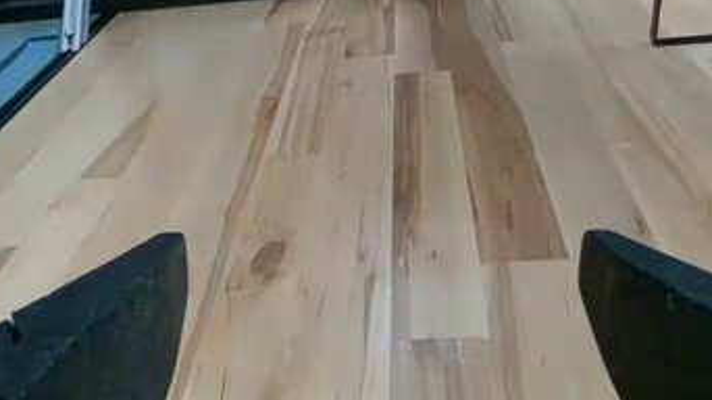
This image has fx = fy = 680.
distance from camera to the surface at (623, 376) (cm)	10
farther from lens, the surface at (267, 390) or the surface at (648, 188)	surface at (648, 188)
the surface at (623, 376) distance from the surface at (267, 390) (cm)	22
